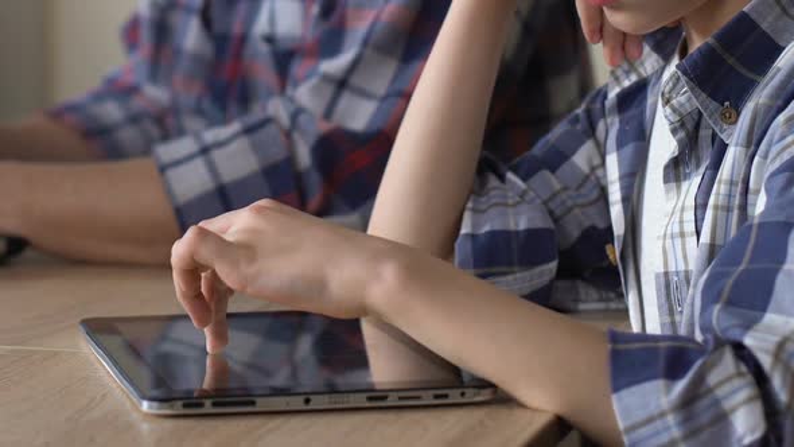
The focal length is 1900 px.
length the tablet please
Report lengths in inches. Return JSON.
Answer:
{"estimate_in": 9.4}
